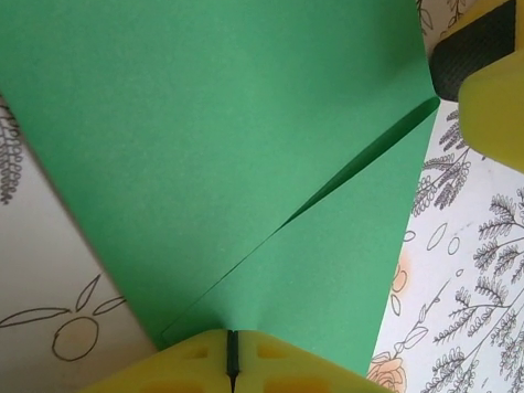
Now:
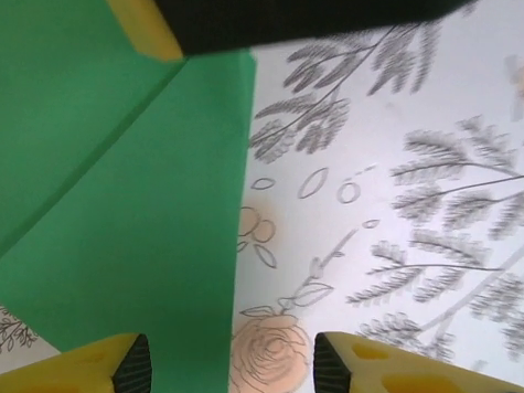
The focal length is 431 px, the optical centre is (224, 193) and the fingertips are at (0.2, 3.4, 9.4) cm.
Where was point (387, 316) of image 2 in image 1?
[451, 350]
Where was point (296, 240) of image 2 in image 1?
[416, 288]
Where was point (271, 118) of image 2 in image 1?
[426, 173]
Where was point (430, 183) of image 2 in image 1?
[494, 239]
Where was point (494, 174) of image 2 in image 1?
[523, 232]
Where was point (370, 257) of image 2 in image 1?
[453, 301]
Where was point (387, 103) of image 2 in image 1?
[489, 169]
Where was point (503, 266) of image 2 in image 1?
[511, 304]
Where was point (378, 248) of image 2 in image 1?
[458, 294]
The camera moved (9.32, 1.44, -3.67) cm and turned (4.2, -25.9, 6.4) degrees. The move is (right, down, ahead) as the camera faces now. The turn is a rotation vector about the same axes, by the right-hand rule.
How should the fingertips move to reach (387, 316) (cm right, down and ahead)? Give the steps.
Match in image 1: (451, 350)
Lens distortion: small
With the camera's turn undone = (451, 350) rotated by (-4.2, 25.9, -6.4) degrees = (864, 425)
Shift in x = 864 − 387 = 477 px
Pixels from centre = 864 − 224 = 640 px
Depth = (focal length × move right − pixels from centre × move ahead) / shift = (431 × 9.32 − 640 × (-3.67)) / 477 = (4016.92 − (-2348.8)) / 477 = 6365.72 / 477 = 13.3 cm
Right of the camera = (x − centre x) × depth / focal length = (387 − 224) × 13.3 / 431 = 5.0 cm
Down from the camera = (y − centre y) × depth / focal length = (316 − 193) × 13.3 / 431 = 3.8 cm
Offset = (right, down, depth) − fingertips = (5.0, 3.8, 13.3) − (0.2, 3.4, 9.4) = (4.8, 0.4, 3.9) cm
Would closing now pinch that exact spot? no
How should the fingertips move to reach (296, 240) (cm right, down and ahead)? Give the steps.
Match in image 1: (416, 288)
Lens distortion: small
With the camera's turn undone = (416, 288) rotated by (-4.2, 25.9, -6.4) degrees = (765, 325)
Shift in x = 765 − 296 = 469 px
Pixels from centre = 765 − 224 = 541 px
Depth = (focal length × move right − pixels from centre × move ahead) / shift = (431 × 9.32 − 541 × (-3.67)) / 469 = (4016.92 − (-1985.47)) / 469 = 6002.39 / 469 = 12.8 cm
Right of the camera = (x − centre x) × depth / focal length = (296 − 224) × 12.8 / 431 = 2.1 cm
Down from the camera = (y − centre y) × depth / focal length = (240 − 193) × 12.8 / 431 = 1.4 cm
Offset = (right, down, depth) − fingertips = (2.1, 1.4, 12.8) − (0.2, 3.4, 9.4) = (1.9, -2.0, 3.4) cm
Would closing now pinch that exact spot? no
